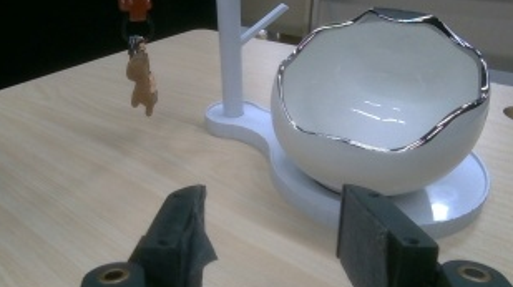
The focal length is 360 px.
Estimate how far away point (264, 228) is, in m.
0.245
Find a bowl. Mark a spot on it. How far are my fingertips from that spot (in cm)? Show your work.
Where the fingertips would meet: at (268, 209), depth: about 11.2 cm
Bowl: at (381, 87), depth: about 27.2 cm
Ahead = object depth - fingertip depth = 27.2 - 11.2 = 16.0 cm
Right of the fingertips: about 9.8 cm
Down from the fingertips: about -8.3 cm
Distance = sqrt(ahead^2 + right^2 + down^2) = sqrt(16.0^2 + 9.8^2 + (-8.3)^2) = 20.5 cm
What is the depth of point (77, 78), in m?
0.464
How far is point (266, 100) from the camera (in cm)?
39.6
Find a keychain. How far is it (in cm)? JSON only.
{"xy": [131, 10], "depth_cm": 28.1}
